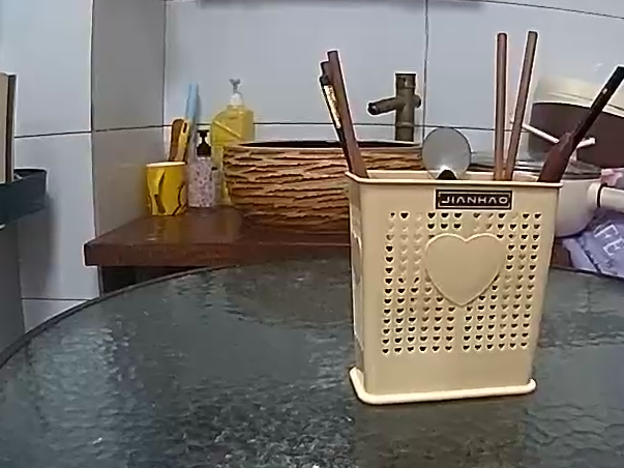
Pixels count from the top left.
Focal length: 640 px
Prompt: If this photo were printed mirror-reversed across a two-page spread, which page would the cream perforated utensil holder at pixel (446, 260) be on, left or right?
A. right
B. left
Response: B. left

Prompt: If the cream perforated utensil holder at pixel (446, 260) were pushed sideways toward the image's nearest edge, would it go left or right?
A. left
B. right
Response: B. right

